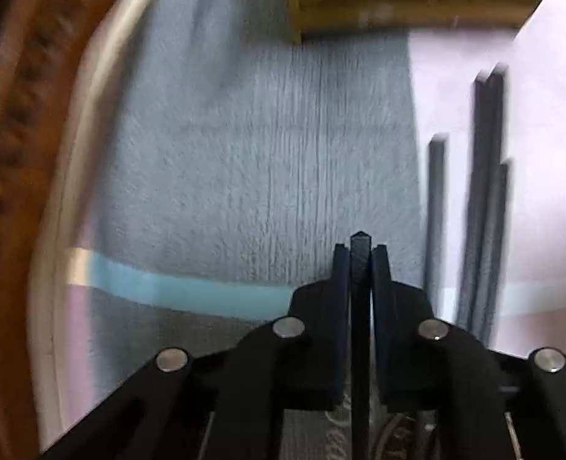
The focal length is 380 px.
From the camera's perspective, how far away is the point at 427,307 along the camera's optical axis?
0.291ft

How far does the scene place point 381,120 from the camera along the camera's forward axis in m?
0.168

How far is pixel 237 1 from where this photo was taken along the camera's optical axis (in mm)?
187

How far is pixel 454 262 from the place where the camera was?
0.153 meters

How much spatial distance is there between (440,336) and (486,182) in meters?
0.111

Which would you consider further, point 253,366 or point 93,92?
point 93,92

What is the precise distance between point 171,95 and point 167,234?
0.229 feet

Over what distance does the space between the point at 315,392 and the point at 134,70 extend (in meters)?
0.173

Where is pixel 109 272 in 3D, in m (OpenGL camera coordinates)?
(-0.081, -0.022, -0.161)

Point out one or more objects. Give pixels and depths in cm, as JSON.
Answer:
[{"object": "single dark chopstick", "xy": [359, 385], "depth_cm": 12.7}]

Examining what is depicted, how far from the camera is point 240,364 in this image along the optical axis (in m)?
0.073

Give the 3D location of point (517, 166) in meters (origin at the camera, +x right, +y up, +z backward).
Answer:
(0.113, 0.028, -0.156)

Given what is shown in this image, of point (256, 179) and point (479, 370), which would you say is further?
point (256, 179)

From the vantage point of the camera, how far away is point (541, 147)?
155 millimetres

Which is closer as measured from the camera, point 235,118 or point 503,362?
point 503,362

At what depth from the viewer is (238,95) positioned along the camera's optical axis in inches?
6.96

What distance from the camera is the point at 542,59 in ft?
0.532

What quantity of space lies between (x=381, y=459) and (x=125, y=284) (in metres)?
0.135
